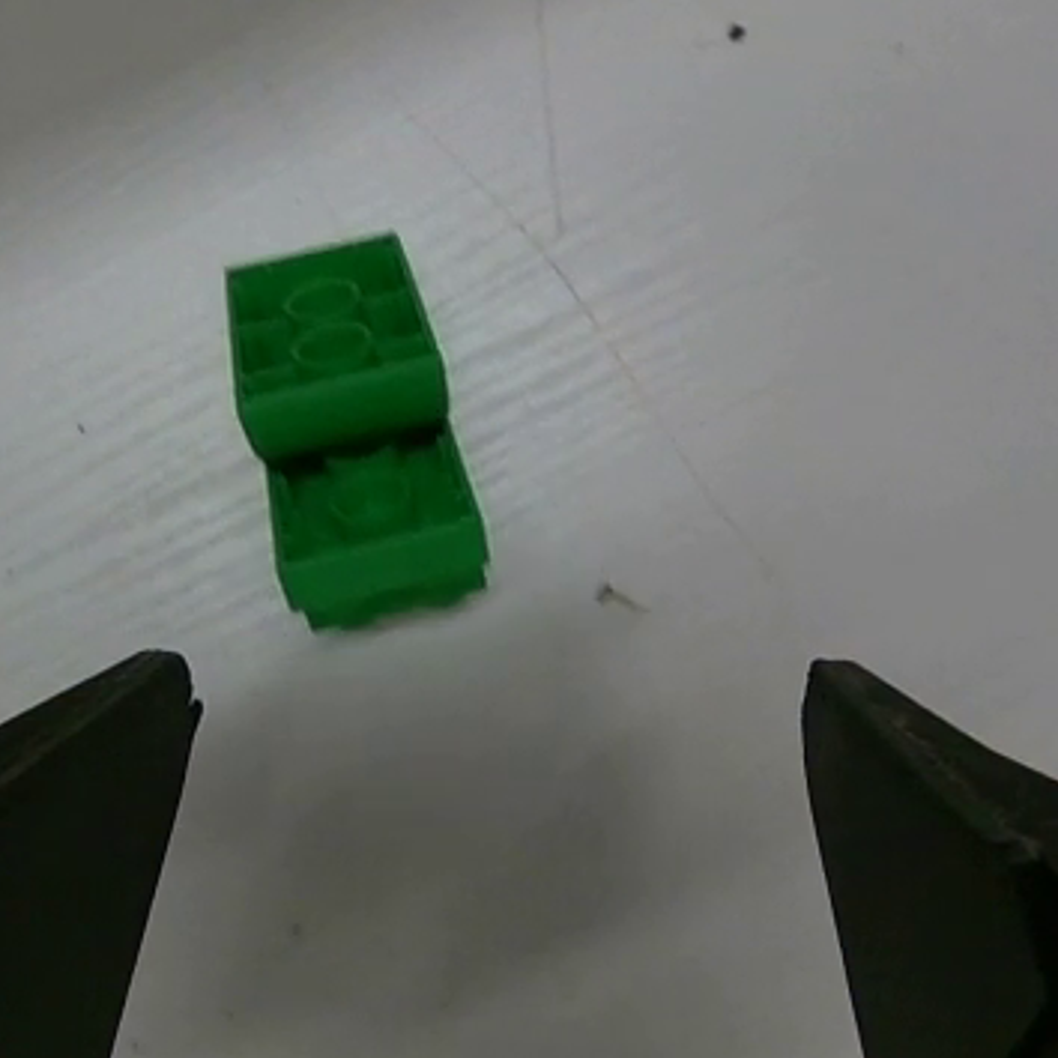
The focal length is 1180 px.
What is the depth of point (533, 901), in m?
0.229
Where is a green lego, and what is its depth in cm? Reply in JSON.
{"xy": [333, 348], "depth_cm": 19.1}
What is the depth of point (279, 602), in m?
0.224
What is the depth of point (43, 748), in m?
0.110
